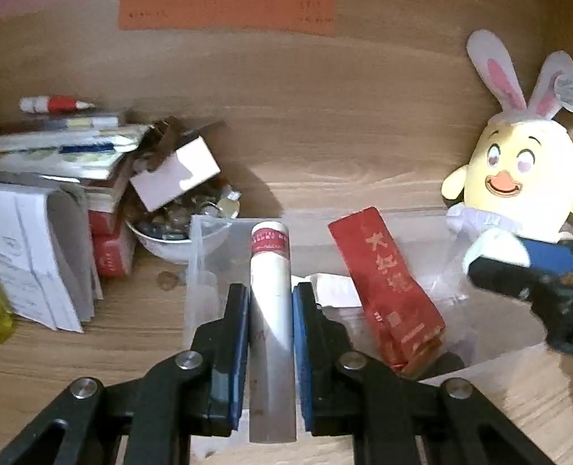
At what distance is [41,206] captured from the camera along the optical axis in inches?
6.80

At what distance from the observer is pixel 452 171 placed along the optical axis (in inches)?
17.11

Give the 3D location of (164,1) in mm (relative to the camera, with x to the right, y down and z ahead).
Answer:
(-110, -209, 249)

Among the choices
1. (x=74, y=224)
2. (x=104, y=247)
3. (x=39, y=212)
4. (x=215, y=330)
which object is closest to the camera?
(x=215, y=330)

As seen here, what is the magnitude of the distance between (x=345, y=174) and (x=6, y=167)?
34.7 cm

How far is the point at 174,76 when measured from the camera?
29.5cm

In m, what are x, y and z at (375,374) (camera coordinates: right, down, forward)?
(0.020, 0.033, 0.073)

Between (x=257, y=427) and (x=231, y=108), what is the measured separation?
11.74 inches

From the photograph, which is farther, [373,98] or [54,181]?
[373,98]

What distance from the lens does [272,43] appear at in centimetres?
29.7

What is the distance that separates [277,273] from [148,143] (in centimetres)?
21.2

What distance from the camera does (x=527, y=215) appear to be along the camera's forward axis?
30.3 centimetres

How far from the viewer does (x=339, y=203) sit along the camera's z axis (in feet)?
1.392

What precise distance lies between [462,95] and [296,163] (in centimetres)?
23.0

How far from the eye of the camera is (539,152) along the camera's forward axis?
293 mm

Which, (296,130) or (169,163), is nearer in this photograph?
(169,163)

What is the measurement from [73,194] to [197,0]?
203 mm

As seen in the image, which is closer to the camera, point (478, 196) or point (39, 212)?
point (39, 212)

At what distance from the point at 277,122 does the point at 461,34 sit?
0.807 feet

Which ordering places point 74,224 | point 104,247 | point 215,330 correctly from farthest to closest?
point 104,247, point 74,224, point 215,330

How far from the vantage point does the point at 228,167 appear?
0.365m

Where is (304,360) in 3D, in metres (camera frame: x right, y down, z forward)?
(0.005, 0.033, 0.085)

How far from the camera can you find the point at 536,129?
0.981 feet
